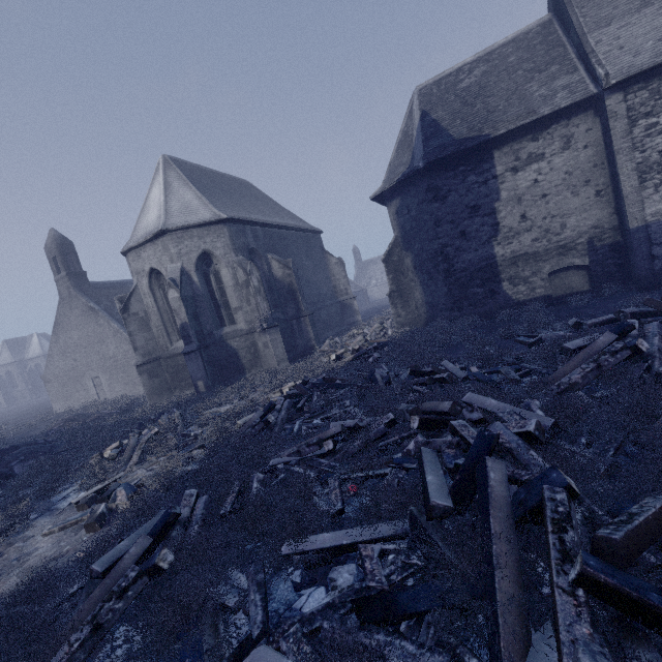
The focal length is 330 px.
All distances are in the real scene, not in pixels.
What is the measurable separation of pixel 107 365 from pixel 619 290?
29164mm

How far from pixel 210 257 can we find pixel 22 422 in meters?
25.7

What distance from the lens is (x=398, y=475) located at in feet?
15.4

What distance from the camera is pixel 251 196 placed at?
21047mm

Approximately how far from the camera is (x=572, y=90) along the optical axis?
1165cm

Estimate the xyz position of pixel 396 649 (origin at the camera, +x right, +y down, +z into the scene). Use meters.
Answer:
(0.46, 2.24, 2.34)

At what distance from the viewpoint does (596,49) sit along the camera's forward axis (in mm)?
11484

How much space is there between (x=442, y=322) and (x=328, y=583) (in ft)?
43.5

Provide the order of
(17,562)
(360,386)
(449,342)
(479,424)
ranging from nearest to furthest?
(479,424) → (17,562) → (360,386) → (449,342)

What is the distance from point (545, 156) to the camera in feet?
40.9

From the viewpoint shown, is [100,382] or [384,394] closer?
[384,394]

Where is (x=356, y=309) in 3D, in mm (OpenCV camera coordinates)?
(1897, -1588, 24781)

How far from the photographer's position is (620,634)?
6.55 feet

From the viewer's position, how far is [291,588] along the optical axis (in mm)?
3381

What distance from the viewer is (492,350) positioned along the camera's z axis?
923 cm

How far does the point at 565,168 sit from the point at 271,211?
50.0 ft

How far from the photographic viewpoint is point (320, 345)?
59.6 ft

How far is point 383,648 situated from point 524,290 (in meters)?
14.2

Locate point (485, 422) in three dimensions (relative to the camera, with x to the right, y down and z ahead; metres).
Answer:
(2.24, 1.32, 4.79)

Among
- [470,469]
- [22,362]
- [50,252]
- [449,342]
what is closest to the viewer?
[470,469]

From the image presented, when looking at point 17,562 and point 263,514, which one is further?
point 17,562

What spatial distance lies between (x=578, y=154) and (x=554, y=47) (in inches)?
193

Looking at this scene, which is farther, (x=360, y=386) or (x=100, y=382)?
(x=100, y=382)
